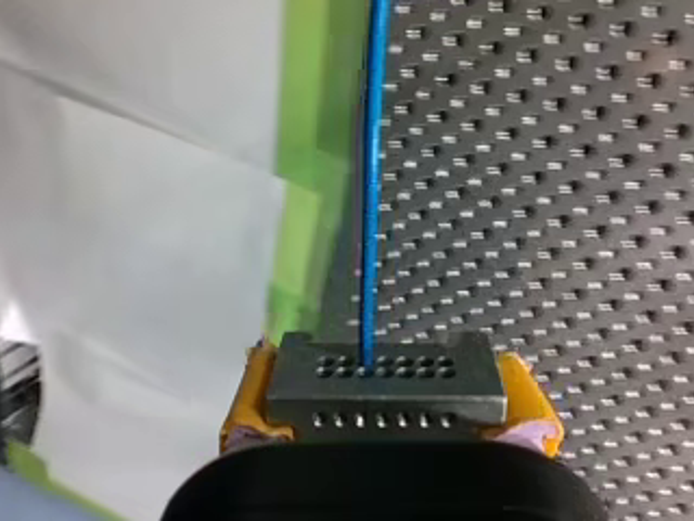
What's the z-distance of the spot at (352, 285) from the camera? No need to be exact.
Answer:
44 centimetres.
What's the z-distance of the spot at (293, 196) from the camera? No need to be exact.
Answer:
43 centimetres.
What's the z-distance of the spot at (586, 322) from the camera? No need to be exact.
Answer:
37 centimetres.
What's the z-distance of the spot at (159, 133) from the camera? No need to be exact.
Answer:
46 centimetres.
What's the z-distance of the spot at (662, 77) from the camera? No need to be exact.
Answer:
31 centimetres.
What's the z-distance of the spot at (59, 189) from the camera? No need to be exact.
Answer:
54 centimetres.
